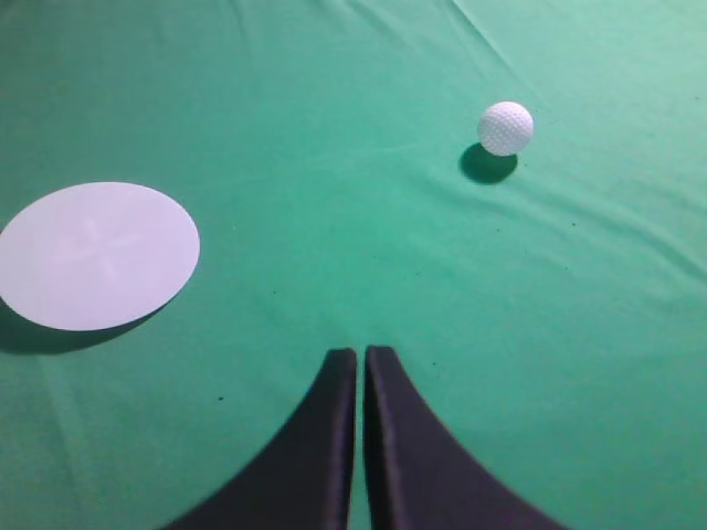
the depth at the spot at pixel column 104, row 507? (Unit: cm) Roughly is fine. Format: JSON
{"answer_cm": 25}
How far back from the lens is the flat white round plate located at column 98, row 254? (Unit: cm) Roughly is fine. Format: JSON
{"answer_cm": 34}
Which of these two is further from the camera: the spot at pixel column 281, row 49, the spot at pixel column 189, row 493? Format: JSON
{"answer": "spot at pixel column 281, row 49"}
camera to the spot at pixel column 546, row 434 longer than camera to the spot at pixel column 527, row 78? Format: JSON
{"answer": false}
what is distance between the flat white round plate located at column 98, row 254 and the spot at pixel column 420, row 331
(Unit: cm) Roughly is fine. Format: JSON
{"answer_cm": 20}
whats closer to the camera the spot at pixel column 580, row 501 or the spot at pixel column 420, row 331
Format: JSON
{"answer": "spot at pixel column 580, row 501"}
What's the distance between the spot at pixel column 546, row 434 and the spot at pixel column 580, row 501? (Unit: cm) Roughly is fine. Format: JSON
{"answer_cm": 3}
